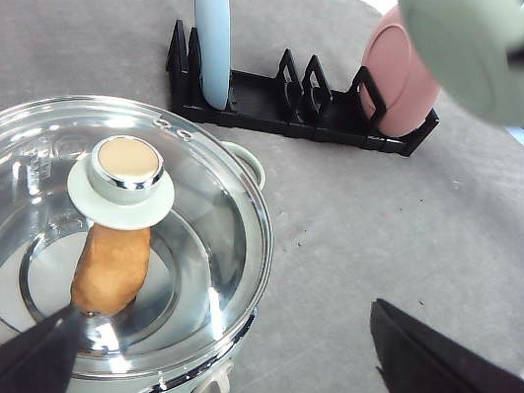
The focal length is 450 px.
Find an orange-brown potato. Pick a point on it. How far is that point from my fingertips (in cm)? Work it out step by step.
Where the fingertips would meet: pixel (231, 314), depth ≈ 12.3 cm
Orange-brown potato: pixel (112, 271), depth ≈ 34.0 cm
Ahead = object depth - fingertip depth = 34.0 - 12.3 = 21.7 cm
Right of the fingertips ≈ -8.9 cm
Down from the fingertips ≈ 1.9 cm
Distance = √(ahead² + right² + down²) = √(21.7² + (-8.9)² + 1.9²) = 23.5 cm
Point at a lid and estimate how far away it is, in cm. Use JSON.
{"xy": [4, 230], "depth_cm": 37.5}
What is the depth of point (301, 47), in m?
0.88
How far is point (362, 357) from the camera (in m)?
0.49
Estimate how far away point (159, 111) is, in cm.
40.8
